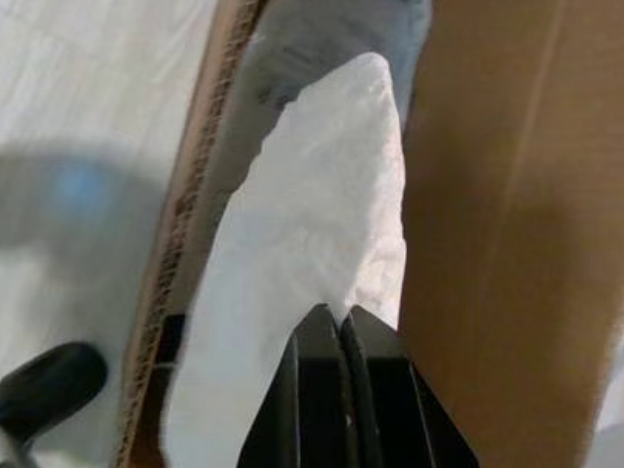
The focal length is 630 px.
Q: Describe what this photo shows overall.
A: A dark gripper reaches in from the bottom of the view, with its tips at a white, thin, paper-like or cloth-like item. Brown cardboard is around it, and a greyish plastic-looking item lies behind it. A pale surface and a dark rounded object are on the left.
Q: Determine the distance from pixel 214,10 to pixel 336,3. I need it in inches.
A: roughly 6.5 inches
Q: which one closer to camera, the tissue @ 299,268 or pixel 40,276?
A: The tissue @ 299,268, it seems.
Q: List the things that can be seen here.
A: Gripper, white sheet-like item, cardboard, greyish plastic-looking item, dark rounded object, pale surface
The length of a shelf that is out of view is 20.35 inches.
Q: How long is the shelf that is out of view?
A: The shelf is 20.35 inches long.
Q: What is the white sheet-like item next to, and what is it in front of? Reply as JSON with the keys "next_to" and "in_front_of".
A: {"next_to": "brown cardboard", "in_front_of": "greyish plastic-looking item"}
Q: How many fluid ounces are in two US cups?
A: Two US cups hold 16 US fluid ounces.
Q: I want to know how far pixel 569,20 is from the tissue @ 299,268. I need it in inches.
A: roughly 12.2 inches
